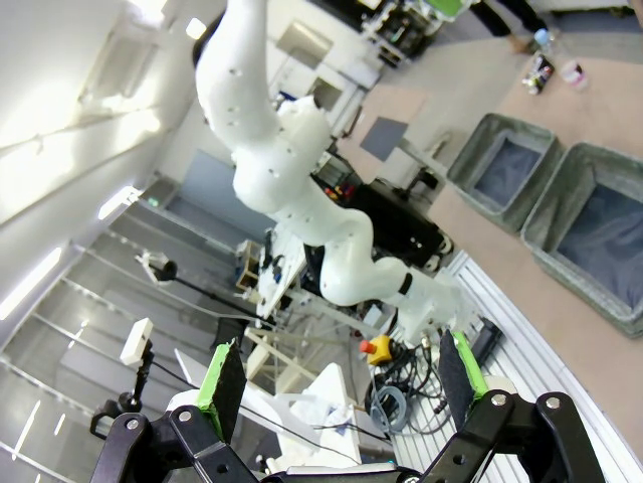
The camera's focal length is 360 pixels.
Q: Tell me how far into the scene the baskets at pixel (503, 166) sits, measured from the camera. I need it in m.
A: 0.812 meters
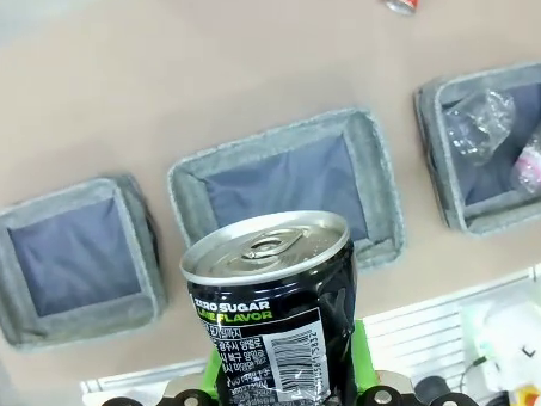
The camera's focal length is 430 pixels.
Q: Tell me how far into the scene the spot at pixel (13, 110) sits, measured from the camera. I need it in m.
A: 0.614 meters
